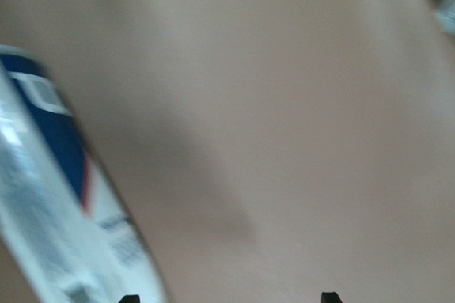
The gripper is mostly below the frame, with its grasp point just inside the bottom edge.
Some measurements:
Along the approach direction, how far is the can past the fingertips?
approximately 54 mm
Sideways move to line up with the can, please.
116 mm left
